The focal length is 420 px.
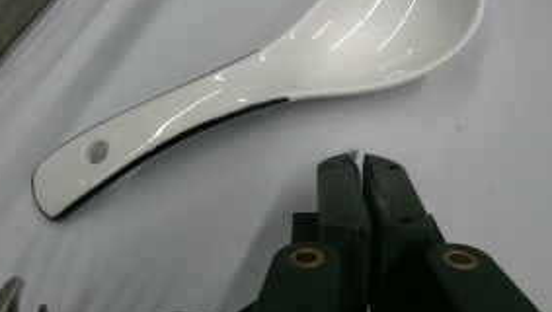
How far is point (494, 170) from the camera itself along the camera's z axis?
0.119 meters

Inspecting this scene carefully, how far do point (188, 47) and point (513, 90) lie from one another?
106mm

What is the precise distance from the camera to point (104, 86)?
13.3 cm

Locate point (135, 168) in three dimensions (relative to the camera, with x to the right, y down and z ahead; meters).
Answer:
(-0.038, 0.004, 0.121)

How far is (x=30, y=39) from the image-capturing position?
0.141 m

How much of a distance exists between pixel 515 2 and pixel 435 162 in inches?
2.99

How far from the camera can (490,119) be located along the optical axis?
12.6cm

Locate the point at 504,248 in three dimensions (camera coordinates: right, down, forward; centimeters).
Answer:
(6.2, 2.5, 10.9)

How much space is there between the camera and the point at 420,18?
126mm

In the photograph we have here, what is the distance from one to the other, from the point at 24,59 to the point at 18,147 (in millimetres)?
30

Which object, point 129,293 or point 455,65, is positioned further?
point 455,65

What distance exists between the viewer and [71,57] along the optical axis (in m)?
0.138

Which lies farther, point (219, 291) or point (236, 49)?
point (236, 49)

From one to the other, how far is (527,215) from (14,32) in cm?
16.0

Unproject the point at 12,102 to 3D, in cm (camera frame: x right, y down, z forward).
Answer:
(-7.6, -1.5, 13.1)

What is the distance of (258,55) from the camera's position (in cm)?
12.2

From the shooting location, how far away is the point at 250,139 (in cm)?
12.4

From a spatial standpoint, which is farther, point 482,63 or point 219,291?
point 482,63

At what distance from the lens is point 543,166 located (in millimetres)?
119

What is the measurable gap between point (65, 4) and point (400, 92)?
113mm

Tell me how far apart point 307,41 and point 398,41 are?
0.028 metres
